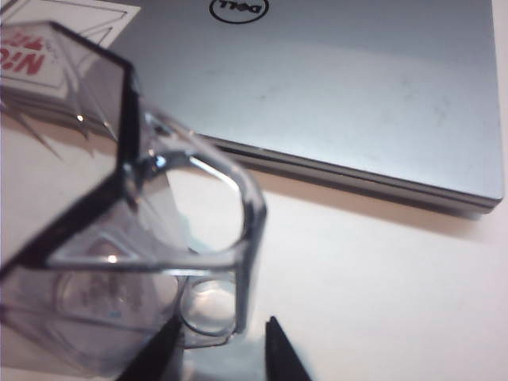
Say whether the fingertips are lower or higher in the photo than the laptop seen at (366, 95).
Lower.
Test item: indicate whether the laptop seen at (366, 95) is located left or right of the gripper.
Right.
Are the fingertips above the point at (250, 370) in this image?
Yes.
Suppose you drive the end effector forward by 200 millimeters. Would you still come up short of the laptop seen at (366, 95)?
No.
